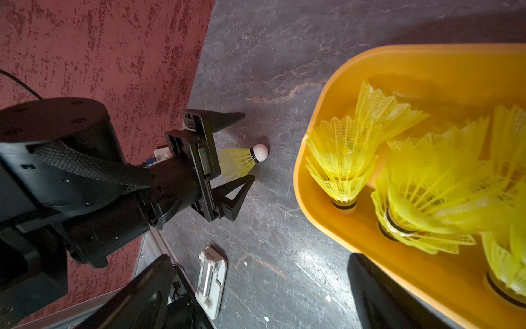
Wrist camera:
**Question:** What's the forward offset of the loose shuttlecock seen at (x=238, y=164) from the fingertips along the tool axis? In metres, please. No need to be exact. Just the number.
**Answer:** 0.21

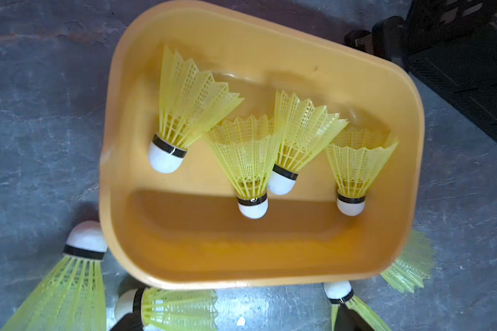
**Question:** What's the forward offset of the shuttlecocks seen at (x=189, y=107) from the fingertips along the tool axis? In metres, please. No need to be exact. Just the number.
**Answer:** 0.11

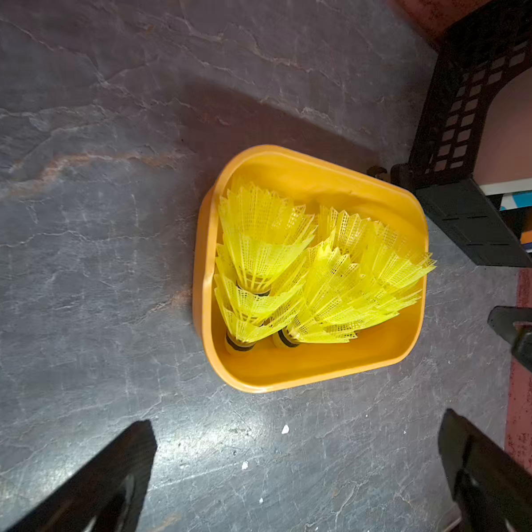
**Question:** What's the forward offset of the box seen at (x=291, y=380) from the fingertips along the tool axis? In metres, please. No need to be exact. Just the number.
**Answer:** 0.10

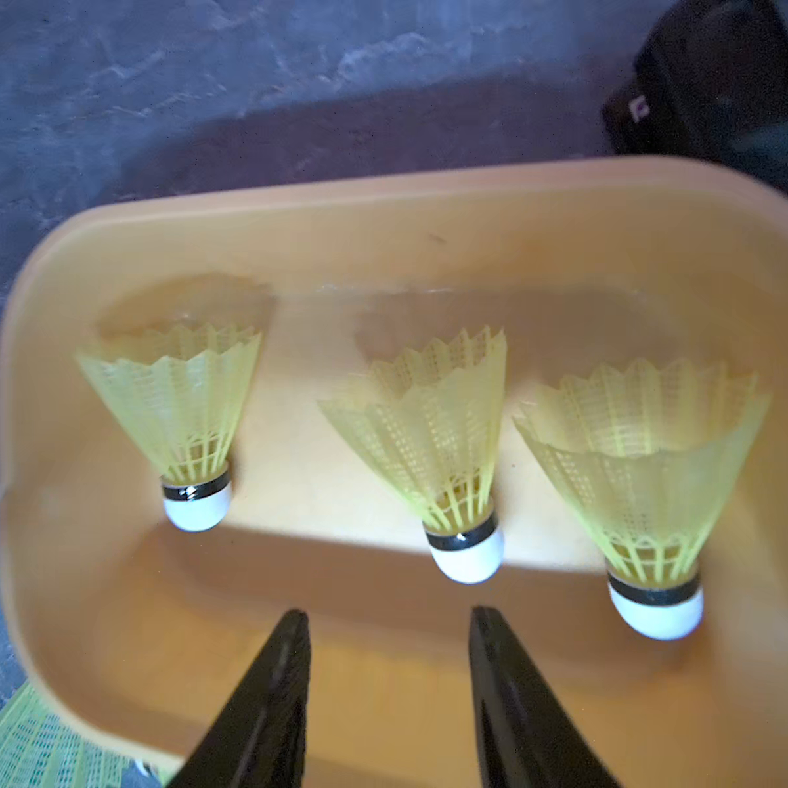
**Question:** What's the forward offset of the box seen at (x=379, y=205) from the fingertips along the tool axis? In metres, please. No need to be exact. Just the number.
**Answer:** 0.06

